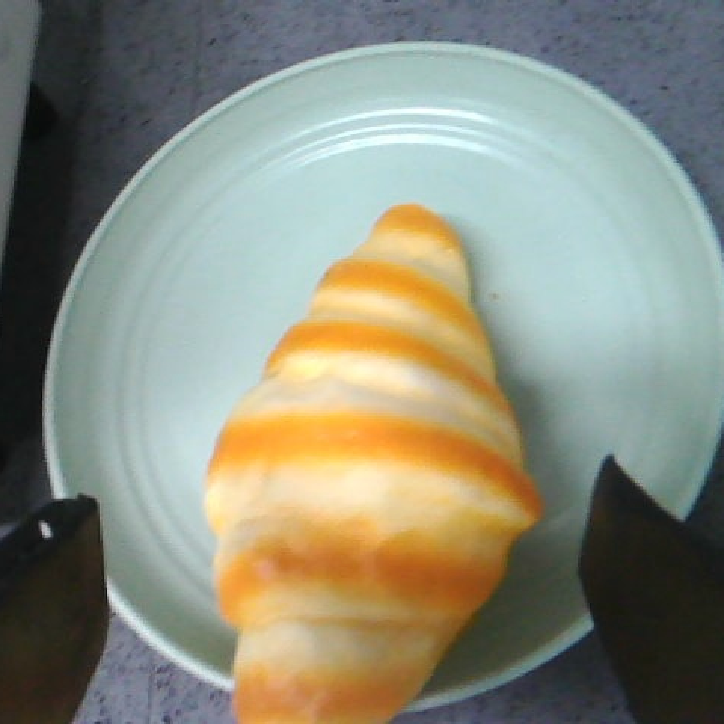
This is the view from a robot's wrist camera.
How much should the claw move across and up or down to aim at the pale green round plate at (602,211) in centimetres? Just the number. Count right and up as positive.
[8, 3]

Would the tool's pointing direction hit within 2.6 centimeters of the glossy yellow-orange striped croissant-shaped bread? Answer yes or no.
yes

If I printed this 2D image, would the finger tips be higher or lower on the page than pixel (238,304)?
lower

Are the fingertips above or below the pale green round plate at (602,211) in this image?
below

